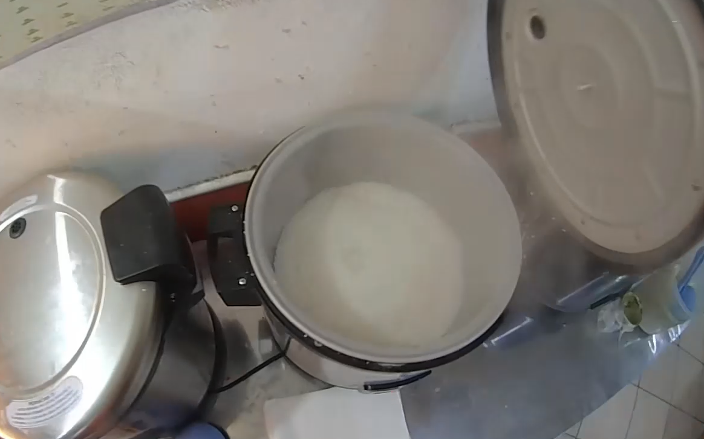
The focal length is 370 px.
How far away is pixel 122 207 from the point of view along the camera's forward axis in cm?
36.1

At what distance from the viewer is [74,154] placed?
0.432m

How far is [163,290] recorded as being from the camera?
36.4 cm

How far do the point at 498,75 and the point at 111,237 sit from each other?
537 millimetres

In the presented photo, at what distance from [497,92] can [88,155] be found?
61.2cm

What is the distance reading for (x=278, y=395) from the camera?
0.614 m

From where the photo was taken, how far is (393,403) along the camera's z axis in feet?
2.031

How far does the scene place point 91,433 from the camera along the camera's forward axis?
0.278m

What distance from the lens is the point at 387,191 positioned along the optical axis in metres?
0.651

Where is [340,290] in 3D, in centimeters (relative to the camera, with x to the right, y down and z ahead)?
(-1.7, 10.4, 53.9)

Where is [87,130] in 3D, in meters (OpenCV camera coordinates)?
(-0.360, -0.132, 0.409)

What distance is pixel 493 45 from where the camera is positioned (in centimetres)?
44.8

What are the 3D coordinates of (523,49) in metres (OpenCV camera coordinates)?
(0.221, -0.215, 0.400)

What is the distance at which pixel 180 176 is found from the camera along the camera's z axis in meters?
0.585
